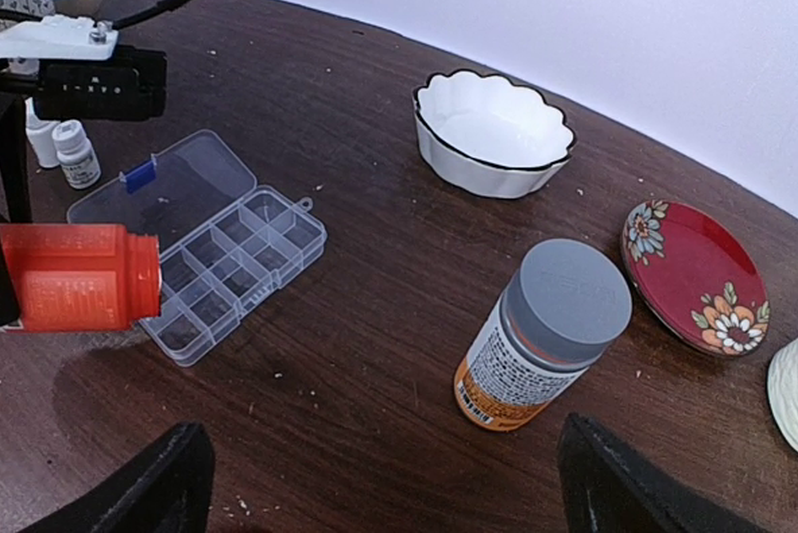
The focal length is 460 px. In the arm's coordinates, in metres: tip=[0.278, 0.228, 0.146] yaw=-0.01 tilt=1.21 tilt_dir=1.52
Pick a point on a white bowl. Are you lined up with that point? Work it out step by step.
White bowl: pixel (489, 134)
Going straight down, the gripper lands at: (355, 519)
Offset right in the picture ≈ 0.113 m
Offset up in the picture ≈ 0.309 m
Picture right, in the arm's axes = (cos(yaw), sin(yaw)) = (cos(-0.01), sin(-0.01)) = (1.000, -0.010)
Picture up, in the arm's axes = (-sin(yaw), cos(yaw)) = (0.010, 1.000)
Move = offset right × picture right + offset up × picture up = 0.113 × (1.000, -0.010) + 0.309 × (0.010, 1.000) = (0.116, 0.308) m
Target = tip + move = (0.278, 0.228) + (0.116, 0.308) = (0.394, 0.536) m
Length of the move = √(0.116² + 0.308²) = 0.329 m
Lined up (within 0.02 m)? 0.329 ≥ 0.02, so no
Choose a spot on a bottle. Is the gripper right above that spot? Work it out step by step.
Bottle: pixel (82, 277)
Going straight down, the gripper lands at: (355, 519)
Offset right in the picture ≈ -0.130 m
Offset up in the picture ≈ 0.074 m
Picture right, in the arm's axes = (cos(yaw), sin(yaw)) = (cos(-0.01), sin(-0.01)) = (1.000, -0.010)
Picture up, in the arm's axes = (-sin(yaw), cos(yaw)) = (0.010, 1.000)
Move = offset right × picture right + offset up × picture up = -0.130 × (1.000, -0.010) + 0.074 × (0.010, 1.000) = (-0.129, 0.075) m
Target = tip + move = (0.278, 0.228) + (-0.129, 0.075) = (0.149, 0.303) m
Length of the move = √((-0.129)² + 0.075²) = 0.149 m
Lined up (within 0.02 m)? 0.149 ≥ 0.02, so no
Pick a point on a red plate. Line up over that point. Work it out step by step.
Red plate: pixel (693, 275)
Going straight down, the gripper lands at: (355, 519)
Offset right in the picture ≈ 0.272 m
Offset up in the picture ≈ 0.156 m
Picture right, in the arm's axes = (cos(yaw), sin(yaw)) = (cos(-0.01), sin(-0.01)) = (1.000, -0.010)
Picture up, in the arm's axes = (-sin(yaw), cos(yaw)) = (0.010, 1.000)
Move = offset right × picture right + offset up × picture up = 0.272 × (1.000, -0.010) + 0.156 × (0.010, 1.000) = (0.274, 0.153) m
Target = tip + move = (0.278, 0.228) + (0.274, 0.153) = (0.552, 0.381) m
Length of the move = √(0.274² + 0.153²) = 0.314 m
Already lined up (within 0.02 m)? 0.314 ≥ 0.02, so no
